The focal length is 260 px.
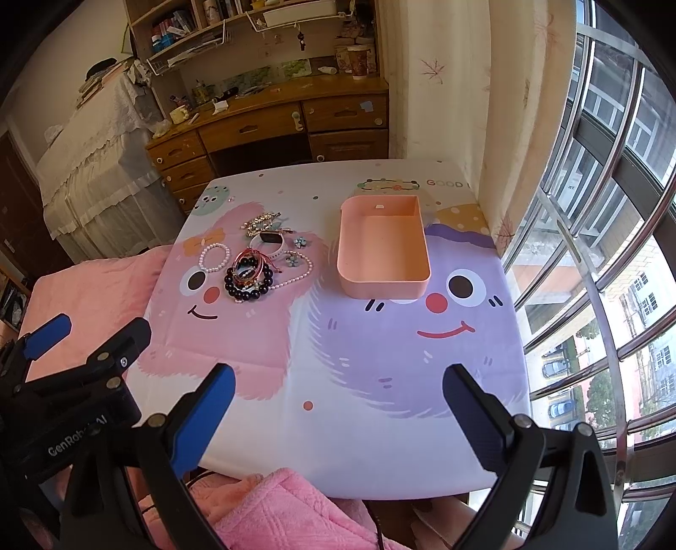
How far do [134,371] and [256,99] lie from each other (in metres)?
1.108

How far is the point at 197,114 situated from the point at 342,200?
1.054 meters

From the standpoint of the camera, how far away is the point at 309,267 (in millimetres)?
411

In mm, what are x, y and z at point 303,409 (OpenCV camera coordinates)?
(-46, 149, 302)

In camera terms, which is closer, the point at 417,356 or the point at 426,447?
the point at 426,447

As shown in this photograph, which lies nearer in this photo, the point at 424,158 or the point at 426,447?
the point at 426,447

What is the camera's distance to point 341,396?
306 mm

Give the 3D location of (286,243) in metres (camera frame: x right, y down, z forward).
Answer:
(-0.094, -0.085, 0.450)

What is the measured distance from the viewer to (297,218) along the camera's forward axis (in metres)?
0.482

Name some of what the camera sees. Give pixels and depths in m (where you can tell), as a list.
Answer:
- white pearl bracelet (214, 258)
- empty peach box (382, 249): 0.413 m
- black bead bracelet (248, 284)

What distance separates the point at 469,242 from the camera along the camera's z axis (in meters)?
0.406

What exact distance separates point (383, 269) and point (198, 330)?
0.316 m

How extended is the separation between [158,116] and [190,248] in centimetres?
120.6

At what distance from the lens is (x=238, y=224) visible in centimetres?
49.8

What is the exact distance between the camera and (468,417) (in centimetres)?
8.5

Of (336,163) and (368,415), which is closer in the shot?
(368,415)

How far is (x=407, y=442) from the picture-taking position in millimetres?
266

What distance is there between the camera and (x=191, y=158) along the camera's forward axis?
0.983 m
